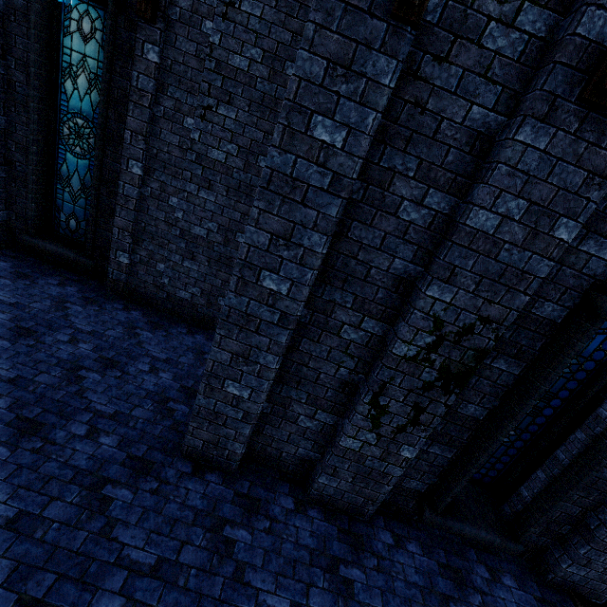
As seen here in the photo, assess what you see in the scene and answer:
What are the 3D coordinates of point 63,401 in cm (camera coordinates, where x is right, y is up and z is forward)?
(-344, -141, 435)

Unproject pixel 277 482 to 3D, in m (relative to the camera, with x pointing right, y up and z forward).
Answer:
(-0.38, -2.62, 4.44)

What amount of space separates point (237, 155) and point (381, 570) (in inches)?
273

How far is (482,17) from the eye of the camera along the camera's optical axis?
250 cm

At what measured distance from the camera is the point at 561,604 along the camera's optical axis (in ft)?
14.3

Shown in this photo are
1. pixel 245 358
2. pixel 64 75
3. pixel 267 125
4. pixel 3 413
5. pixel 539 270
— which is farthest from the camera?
pixel 64 75

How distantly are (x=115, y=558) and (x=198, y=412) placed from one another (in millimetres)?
1558

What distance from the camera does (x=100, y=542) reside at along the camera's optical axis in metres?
3.14

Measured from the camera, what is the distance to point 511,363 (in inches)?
142

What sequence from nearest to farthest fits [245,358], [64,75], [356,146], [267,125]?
[356,146]
[245,358]
[267,125]
[64,75]

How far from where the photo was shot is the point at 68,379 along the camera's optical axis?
15.4ft

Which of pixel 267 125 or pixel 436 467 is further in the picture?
pixel 267 125

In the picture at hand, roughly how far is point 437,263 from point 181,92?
5.54 meters

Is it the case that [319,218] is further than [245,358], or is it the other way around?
[245,358]

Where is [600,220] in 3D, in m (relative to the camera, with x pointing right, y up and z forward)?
(2.90, 0.81, 2.96)

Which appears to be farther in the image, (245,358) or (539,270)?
(245,358)

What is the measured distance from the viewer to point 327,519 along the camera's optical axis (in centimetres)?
423

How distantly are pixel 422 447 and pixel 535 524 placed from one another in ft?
6.07

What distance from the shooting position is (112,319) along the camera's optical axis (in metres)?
6.32

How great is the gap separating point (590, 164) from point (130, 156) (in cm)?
694

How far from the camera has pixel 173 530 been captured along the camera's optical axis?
3463 millimetres

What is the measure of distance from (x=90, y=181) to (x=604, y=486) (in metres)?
10.5

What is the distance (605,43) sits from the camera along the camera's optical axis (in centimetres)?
227
